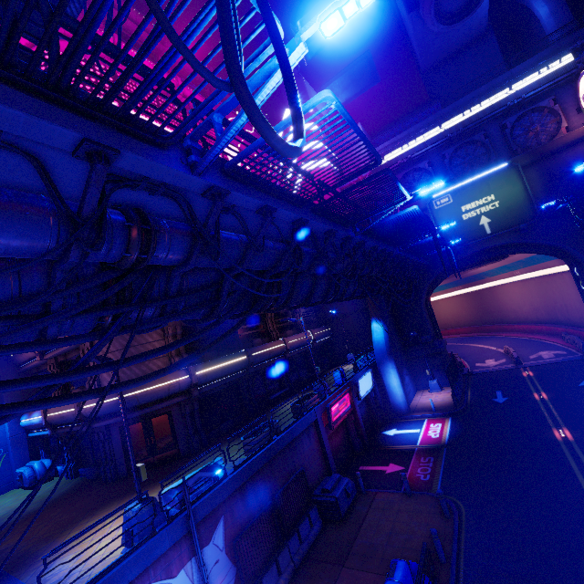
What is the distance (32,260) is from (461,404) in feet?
92.0

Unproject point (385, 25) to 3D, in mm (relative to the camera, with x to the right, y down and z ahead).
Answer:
(12772, -36448, 39875)

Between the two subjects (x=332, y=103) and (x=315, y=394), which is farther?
(x=315, y=394)

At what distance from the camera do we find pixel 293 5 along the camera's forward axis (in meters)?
54.2

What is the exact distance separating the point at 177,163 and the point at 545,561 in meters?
15.8

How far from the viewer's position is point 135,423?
16469 mm

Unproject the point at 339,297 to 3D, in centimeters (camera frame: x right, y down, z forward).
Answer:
(245, 26, 1491)

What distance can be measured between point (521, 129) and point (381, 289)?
76.4 feet

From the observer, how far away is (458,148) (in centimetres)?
3023

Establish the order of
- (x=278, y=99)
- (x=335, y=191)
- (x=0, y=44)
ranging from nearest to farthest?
1. (x=0, y=44)
2. (x=335, y=191)
3. (x=278, y=99)

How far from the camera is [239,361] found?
20.5 metres

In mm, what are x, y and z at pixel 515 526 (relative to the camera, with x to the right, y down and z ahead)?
(8655, 9080, 11328)

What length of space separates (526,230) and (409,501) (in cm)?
2412

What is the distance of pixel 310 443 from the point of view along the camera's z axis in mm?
16297

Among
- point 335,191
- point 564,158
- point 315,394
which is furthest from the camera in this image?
point 564,158

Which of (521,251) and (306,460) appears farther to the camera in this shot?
(521,251)

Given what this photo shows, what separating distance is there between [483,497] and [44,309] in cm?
1775

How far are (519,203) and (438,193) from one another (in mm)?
6544

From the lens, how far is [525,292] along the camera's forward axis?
4131 cm

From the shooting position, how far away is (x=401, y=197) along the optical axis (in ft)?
30.1

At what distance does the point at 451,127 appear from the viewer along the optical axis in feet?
95.1

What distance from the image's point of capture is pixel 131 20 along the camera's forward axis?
74.8ft
